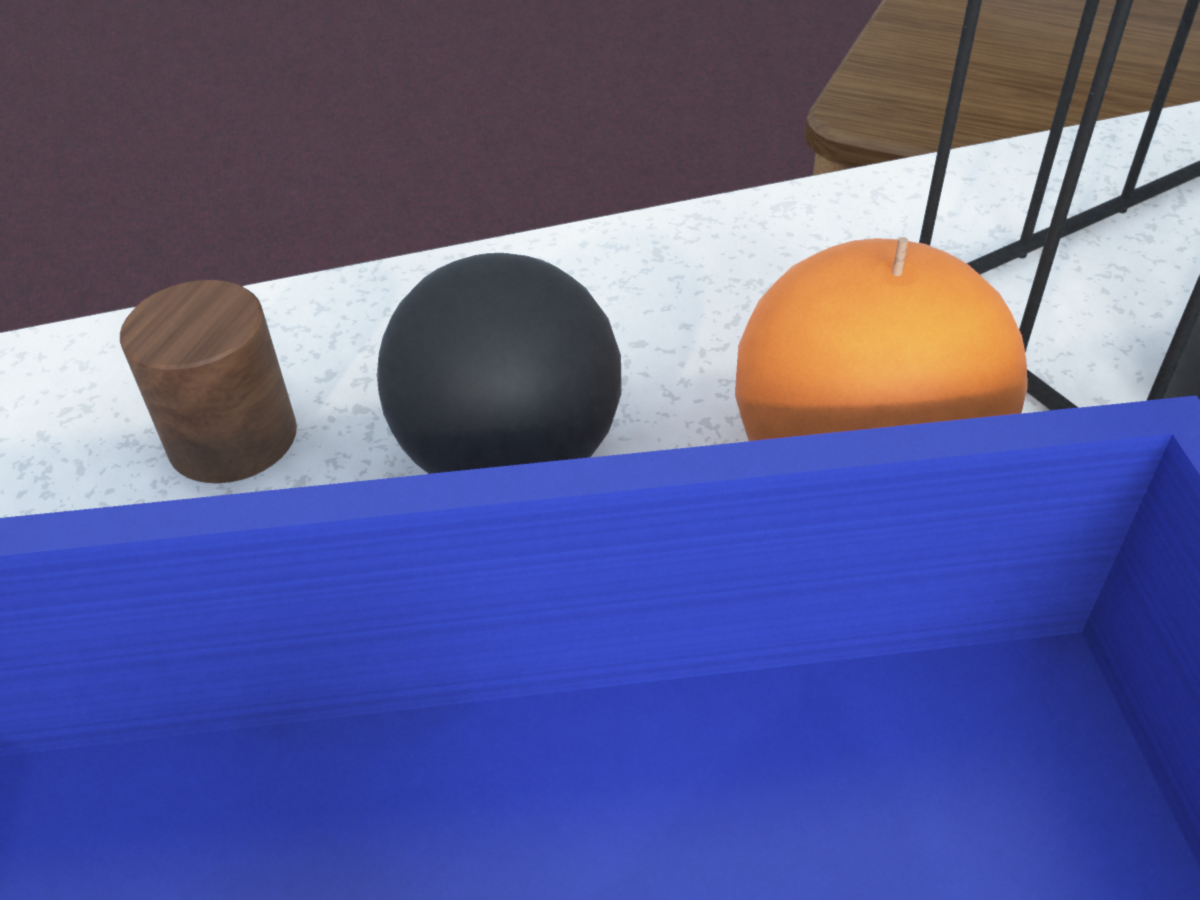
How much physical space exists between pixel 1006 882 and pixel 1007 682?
0.053m

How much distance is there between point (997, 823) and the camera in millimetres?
262

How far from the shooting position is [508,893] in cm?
25.3

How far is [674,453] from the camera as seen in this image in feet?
0.808

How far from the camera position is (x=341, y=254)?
1655 millimetres

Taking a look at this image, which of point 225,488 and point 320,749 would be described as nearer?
point 320,749

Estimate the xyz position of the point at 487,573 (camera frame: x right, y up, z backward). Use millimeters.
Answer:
(-25, -27, -253)

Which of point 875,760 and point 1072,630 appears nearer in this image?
point 875,760

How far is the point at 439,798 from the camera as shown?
270 millimetres

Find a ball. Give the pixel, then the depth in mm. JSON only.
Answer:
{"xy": [498, 366], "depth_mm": 292}

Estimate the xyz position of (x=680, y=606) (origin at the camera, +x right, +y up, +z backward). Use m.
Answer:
(0.019, -0.037, -0.270)

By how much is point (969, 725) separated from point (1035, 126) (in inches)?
32.19

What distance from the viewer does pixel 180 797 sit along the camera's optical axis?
0.892 feet

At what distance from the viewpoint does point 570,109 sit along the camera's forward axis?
1.928 metres

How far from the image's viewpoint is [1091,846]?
10.12 inches

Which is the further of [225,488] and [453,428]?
[225,488]

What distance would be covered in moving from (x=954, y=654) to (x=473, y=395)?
13.9 cm

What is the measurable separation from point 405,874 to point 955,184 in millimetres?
332
